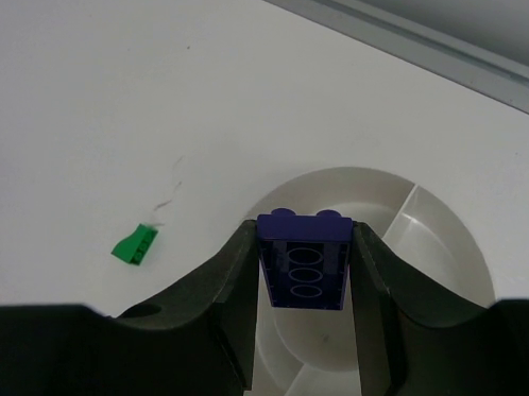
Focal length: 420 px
From fingertips to the purple brick located at [306, 268], what's the distance?
Answer: Approximately 1.2 centimetres.
